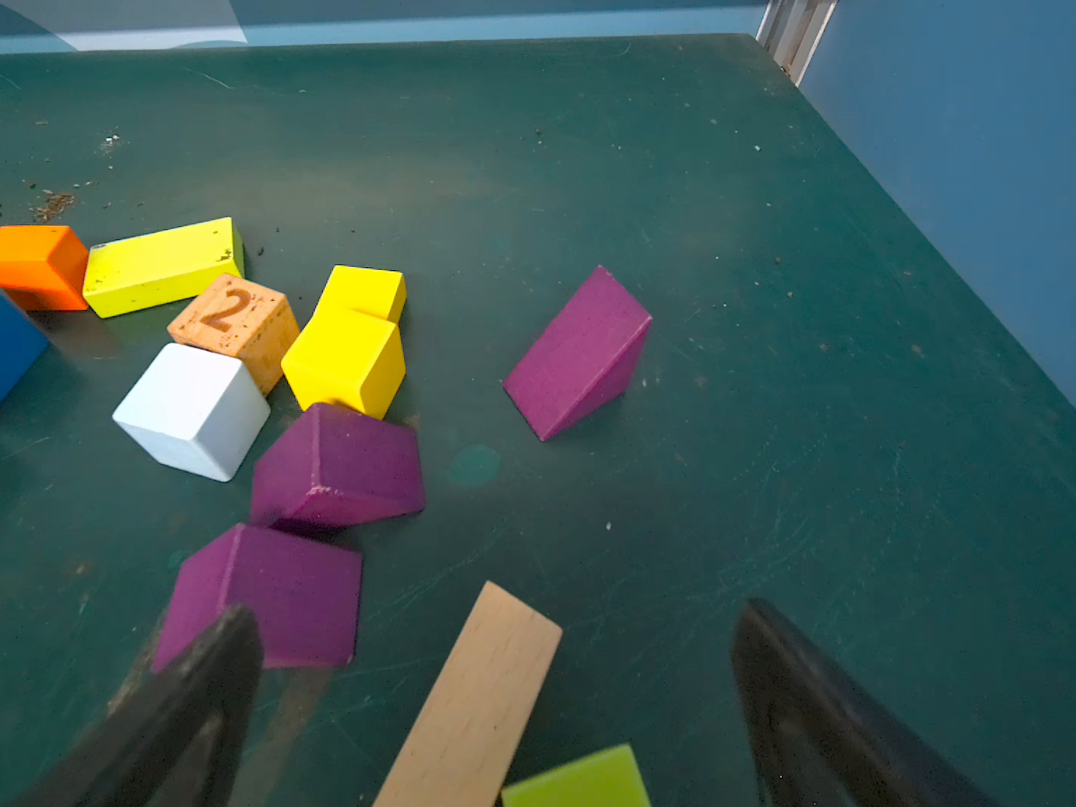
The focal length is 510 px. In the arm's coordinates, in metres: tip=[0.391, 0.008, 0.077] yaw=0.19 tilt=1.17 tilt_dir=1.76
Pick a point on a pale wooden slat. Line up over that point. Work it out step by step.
Pale wooden slat: at (464, 706)
Going straight down, the gripper lands at: (482, 693)
Error right in the image: about -0.005 m
Error up in the image: about -0.003 m
Image right, in the arm's axes = (cos(yaw), sin(yaw)) = (cos(0.19), sin(0.19)) = (0.982, 0.189)
Image up, in the arm's axes = (-sin(yaw), cos(yaw)) = (-0.189, 0.982)
Move = error right * image right + error up * image up = -0.005 * (0.982, 0.189) + (-0.003) * (-0.189, 0.982) = (-0.004, -0.004) m
New position = tip + move = (0.391, 0.008) + (-0.004, -0.004) = (0.387, 0.004) m
Length of the move = sqrt((-0.004)^2 + (-0.004)^2) = 0.006 m
Lined up before moving (within 0.02 m)? 0.006 < 0.02, so yes
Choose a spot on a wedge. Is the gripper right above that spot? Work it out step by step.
Wedge: at (576, 354)
Going straight down, the gripper lands at: (482, 693)
Error right in the image: about 0.032 m
Error up in the image: about 0.098 m
Image right, in the arm's axes = (cos(yaw), sin(yaw)) = (cos(0.19), sin(0.19)) = (0.982, 0.189)
Image up, in the arm's axes = (-sin(yaw), cos(yaw)) = (-0.189, 0.982)
Move = error right * image right + error up * image up = 0.032 * (0.982, 0.189) + 0.098 * (-0.189, 0.982) = (0.013, 0.102) m
New position = tip + move = (0.391, 0.008) + (0.013, 0.102) = (0.404, 0.110) m
Length of the move = sqrt(0.013^2 + 0.102^2) = 0.103 m
Lined up (within 0.02 m)? 0.103 >= 0.02, so no
